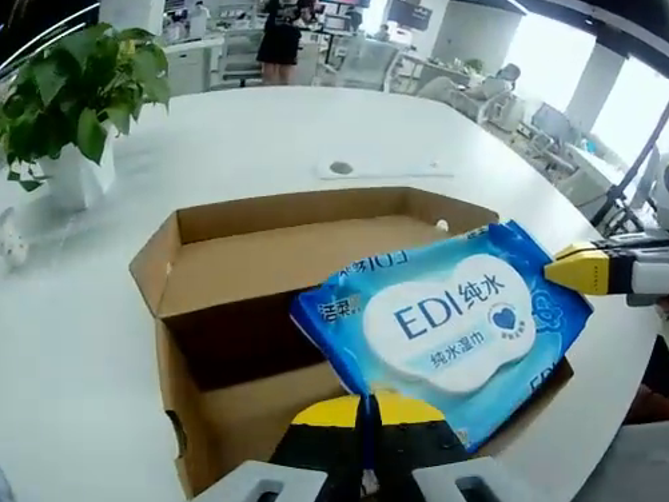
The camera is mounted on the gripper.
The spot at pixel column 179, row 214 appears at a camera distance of 28 cm.
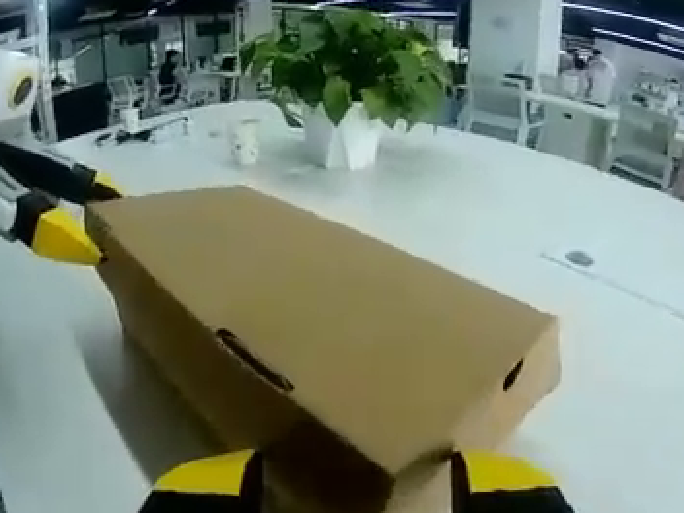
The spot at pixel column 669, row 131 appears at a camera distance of 210 cm.
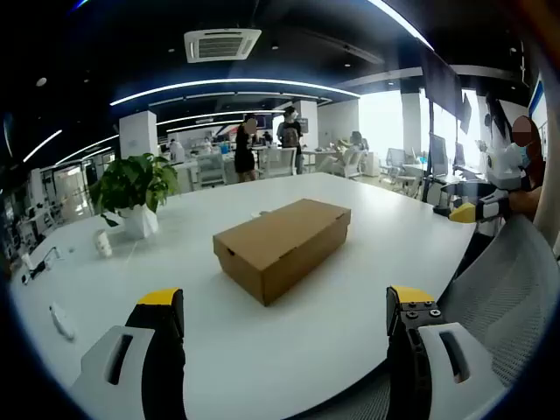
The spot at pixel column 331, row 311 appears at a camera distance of 27 cm.
